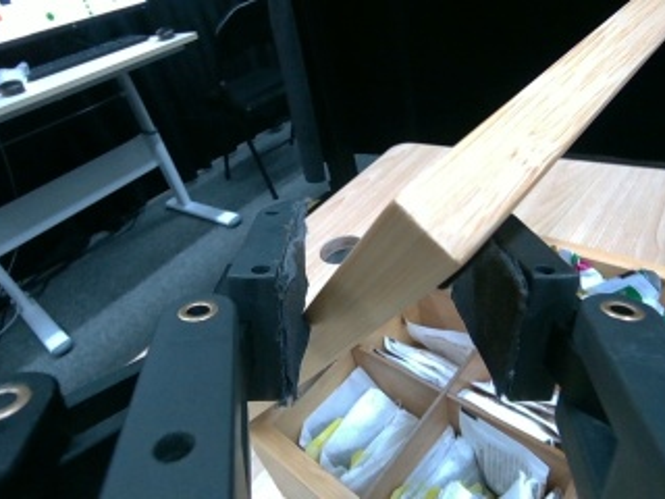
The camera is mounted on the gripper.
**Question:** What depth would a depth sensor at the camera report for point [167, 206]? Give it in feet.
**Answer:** 7.1 ft

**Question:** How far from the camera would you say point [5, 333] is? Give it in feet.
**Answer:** 5.5 ft

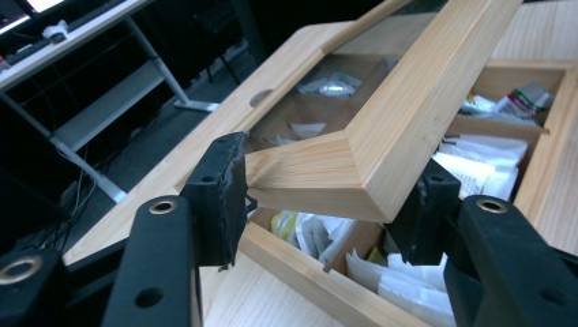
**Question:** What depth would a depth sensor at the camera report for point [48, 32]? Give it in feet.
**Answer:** 4.4 ft

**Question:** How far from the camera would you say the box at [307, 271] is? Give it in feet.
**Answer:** 0.6 ft

